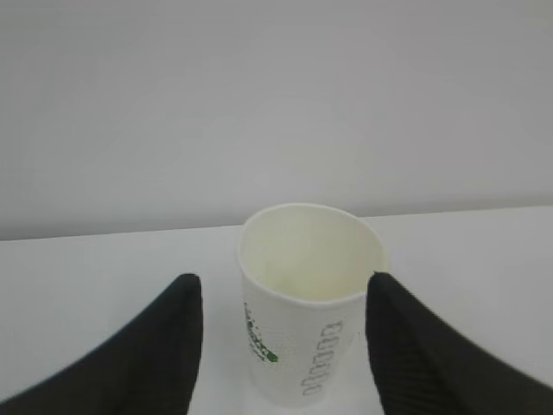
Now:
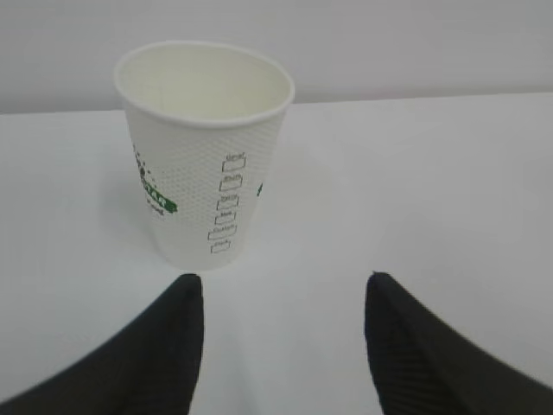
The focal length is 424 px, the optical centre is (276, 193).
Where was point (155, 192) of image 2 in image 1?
[260, 343]
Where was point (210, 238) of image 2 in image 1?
[304, 384]
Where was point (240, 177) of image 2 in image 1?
[337, 338]
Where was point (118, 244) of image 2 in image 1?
[219, 373]
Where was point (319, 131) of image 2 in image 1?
[400, 251]
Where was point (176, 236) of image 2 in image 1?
[274, 379]
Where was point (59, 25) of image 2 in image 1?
[176, 160]
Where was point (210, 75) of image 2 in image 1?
[308, 230]
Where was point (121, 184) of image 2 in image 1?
[220, 307]
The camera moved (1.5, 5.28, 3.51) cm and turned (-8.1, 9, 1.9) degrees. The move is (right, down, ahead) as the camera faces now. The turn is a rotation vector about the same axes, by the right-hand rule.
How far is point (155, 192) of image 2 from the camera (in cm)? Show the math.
Same point in image 1: (260, 343)
Lens distortion: small
With the camera's turn undone = (260, 343) rotated by (8.1, -9, -1.9) degrees = (198, 282)
Shift in y = 282 - 192 = 90 px
Pixels from centre = 282 - 193 = 89 px
Depth = (focal length · move down - pixels from centre · move ahead) / shift = (424 · 5.28 - 89 · 3.51) / 90 = (2238.72 - 312.39) / 90 = 1926.33 / 90 = 21.4 cm
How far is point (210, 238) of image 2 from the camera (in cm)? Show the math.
Same point in image 1: (304, 384)
Lens distortion: small
With the camera's turn undone = (304, 384) rotated by (8.1, -9, -1.9) degrees = (242, 316)
Shift in y = 316 - 238 = 78 px
Pixels from centre = 316 - 193 = 123 px
Depth = (focal length · move down - pixels from centre · move ahead) / shift = (424 · 5.28 - 123 · 3.51) / 78 = (2238.72 - 431.73) / 78 = 1806.99 / 78 = 23.2 cm
